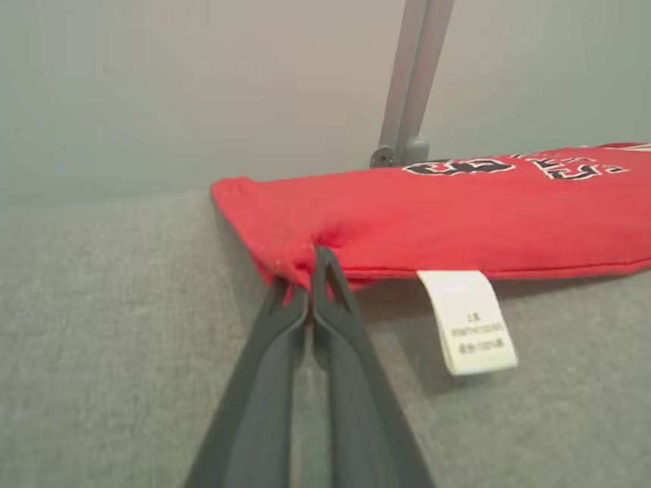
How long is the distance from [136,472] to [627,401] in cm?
14.1

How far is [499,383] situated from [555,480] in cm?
2.7

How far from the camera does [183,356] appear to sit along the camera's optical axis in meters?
0.110

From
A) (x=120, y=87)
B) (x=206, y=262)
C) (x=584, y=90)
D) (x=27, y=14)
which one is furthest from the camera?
(x=584, y=90)

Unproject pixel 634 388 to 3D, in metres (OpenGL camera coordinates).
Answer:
(0.096, -0.045, -0.119)

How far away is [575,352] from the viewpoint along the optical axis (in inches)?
5.02

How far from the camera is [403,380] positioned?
0.373 feet

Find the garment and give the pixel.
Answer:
[517,206]

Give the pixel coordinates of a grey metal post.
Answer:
[414, 70]

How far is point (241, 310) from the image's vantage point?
0.127 m

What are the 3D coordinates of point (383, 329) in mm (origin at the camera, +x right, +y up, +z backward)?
(20, -29, -129)

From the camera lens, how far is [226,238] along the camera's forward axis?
15.6cm

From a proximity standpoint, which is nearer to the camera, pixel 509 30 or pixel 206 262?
pixel 206 262

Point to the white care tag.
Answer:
(471, 323)

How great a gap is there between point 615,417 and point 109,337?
0.154m

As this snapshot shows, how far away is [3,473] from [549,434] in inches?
5.59

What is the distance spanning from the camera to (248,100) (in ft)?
1.337

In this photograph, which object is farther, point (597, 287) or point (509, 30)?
point (509, 30)

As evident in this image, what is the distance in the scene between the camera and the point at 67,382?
0.099 m

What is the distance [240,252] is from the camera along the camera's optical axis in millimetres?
150
